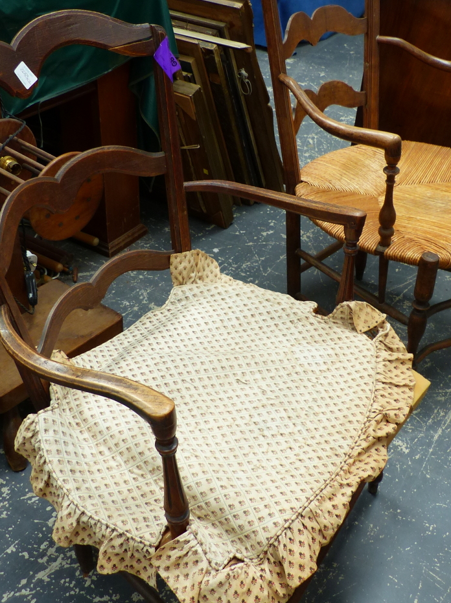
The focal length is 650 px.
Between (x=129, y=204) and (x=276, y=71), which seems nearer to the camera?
(x=276, y=71)

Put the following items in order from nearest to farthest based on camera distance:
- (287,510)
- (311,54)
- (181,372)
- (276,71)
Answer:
(287,510) < (181,372) < (276,71) < (311,54)

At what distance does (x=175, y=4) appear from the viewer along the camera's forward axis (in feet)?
9.34

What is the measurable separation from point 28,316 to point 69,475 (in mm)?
849

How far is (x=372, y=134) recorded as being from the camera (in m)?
1.65

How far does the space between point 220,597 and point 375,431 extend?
42 cm

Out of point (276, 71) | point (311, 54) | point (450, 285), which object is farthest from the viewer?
point (311, 54)

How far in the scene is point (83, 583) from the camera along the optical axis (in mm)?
1512

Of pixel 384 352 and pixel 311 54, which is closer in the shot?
pixel 384 352

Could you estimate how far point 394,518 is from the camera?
1.67 metres

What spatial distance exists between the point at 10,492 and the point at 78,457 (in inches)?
26.6

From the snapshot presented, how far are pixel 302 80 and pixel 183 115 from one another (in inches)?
66.6

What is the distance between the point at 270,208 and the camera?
9.54ft

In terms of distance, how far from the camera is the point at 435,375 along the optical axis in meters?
2.09

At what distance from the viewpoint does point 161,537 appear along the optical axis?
1.03m

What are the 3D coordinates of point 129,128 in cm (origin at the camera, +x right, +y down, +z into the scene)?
(-36, -65, 246)

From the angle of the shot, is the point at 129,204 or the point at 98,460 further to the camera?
the point at 129,204

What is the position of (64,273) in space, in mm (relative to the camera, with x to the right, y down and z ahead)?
(-591, -104, 2424)

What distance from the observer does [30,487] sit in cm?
174

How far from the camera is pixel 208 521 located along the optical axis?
1062 millimetres

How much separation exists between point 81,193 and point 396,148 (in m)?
0.82

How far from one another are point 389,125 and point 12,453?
1874 mm

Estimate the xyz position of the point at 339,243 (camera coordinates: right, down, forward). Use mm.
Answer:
(399, -204, 2257)
